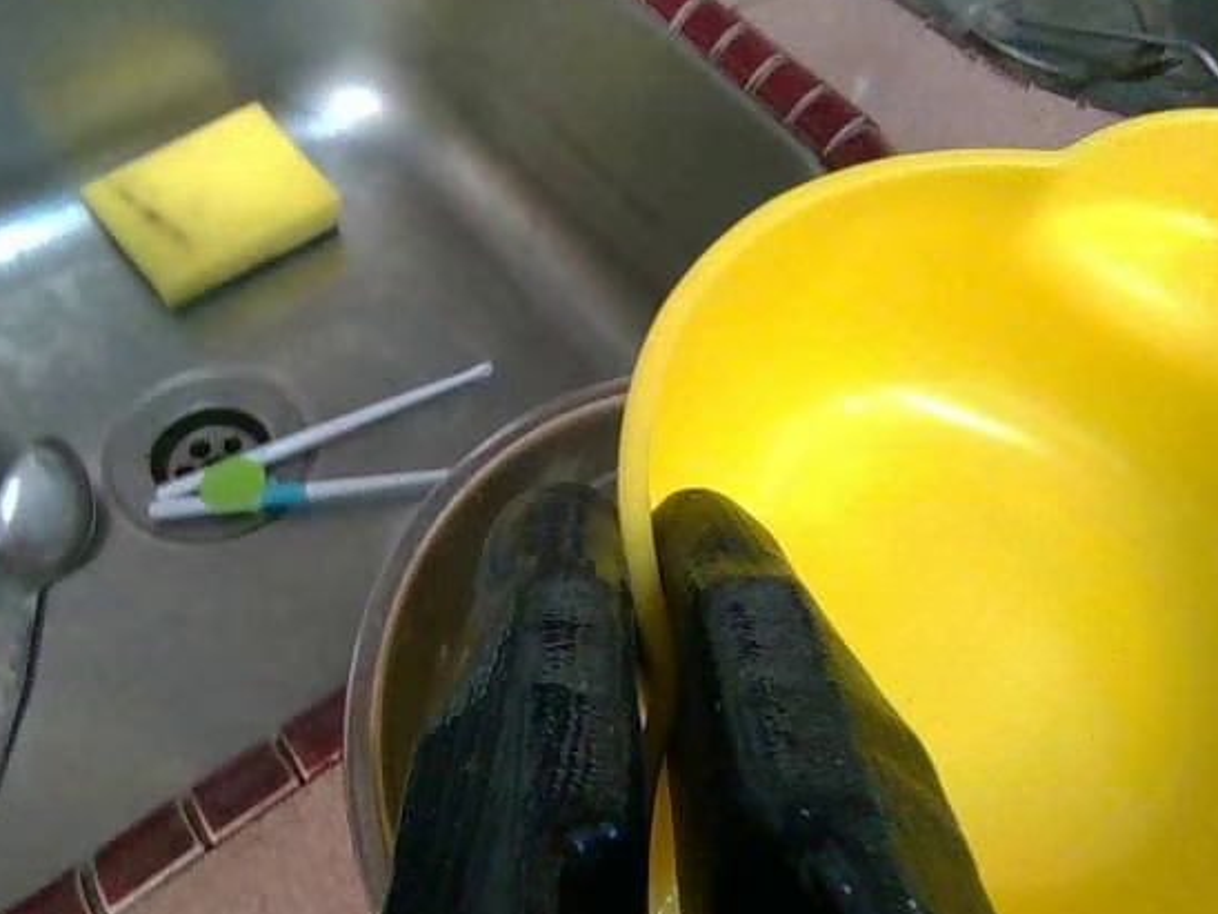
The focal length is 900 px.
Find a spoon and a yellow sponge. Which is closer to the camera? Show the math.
Spoon: pixel (43, 512), depth ≈ 34.9 cm
Yellow sponge: pixel (221, 199), depth ≈ 41.3 cm
Comparison: 34.9 < 41.3
Closer to the camera: spoon
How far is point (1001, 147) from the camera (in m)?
0.300
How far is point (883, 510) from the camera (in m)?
0.150
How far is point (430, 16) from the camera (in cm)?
41.5
